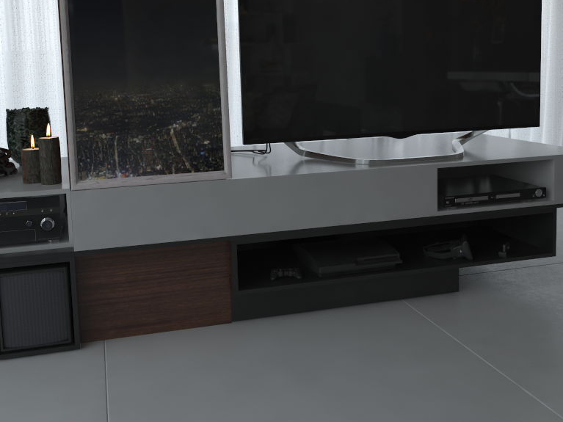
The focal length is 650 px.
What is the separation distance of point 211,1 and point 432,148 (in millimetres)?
1175

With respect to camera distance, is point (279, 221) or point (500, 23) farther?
point (500, 23)

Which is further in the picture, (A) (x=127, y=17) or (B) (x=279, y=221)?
(B) (x=279, y=221)

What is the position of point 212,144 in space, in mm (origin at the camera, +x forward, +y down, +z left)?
(2075, -213, 222)

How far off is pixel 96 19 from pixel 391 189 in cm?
113

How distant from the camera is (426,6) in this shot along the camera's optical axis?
93.8 inches

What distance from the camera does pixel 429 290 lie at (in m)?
2.45

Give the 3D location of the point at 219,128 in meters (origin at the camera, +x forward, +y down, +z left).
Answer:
(2.07, -0.27, 0.20)

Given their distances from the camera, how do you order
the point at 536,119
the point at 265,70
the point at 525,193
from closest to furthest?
1. the point at 265,70
2. the point at 525,193
3. the point at 536,119

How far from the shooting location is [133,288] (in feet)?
7.01

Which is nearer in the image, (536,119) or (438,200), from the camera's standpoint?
(438,200)

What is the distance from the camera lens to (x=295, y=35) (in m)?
2.27

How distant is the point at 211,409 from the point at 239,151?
124cm

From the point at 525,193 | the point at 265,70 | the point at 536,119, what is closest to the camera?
the point at 265,70

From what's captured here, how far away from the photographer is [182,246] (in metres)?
2.15

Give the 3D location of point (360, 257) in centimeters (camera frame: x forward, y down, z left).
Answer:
(232, 16, -28)

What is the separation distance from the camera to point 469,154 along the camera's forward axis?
8.21ft

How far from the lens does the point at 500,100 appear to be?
2.55m

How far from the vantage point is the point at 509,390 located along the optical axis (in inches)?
69.7

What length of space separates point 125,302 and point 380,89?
118cm

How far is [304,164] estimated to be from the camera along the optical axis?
238 centimetres

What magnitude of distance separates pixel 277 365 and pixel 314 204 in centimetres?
55

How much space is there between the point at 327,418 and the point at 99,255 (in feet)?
2.93
